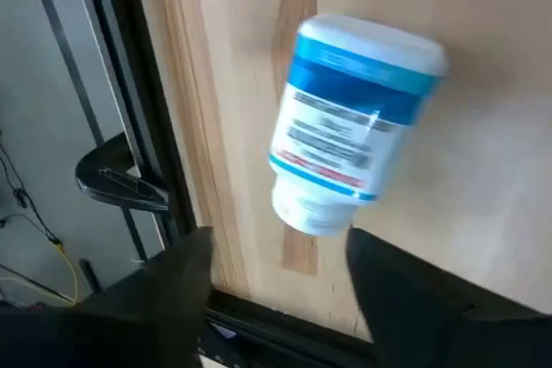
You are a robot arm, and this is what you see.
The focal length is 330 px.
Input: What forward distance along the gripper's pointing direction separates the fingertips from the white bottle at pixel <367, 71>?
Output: 2 centimetres
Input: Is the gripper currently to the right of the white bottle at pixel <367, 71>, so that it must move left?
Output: No
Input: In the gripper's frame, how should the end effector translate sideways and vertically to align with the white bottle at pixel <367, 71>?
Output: Right by 3 centimetres and up by 5 centimetres
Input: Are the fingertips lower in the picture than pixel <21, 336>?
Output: No
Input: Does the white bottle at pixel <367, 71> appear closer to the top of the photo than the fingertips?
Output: Yes
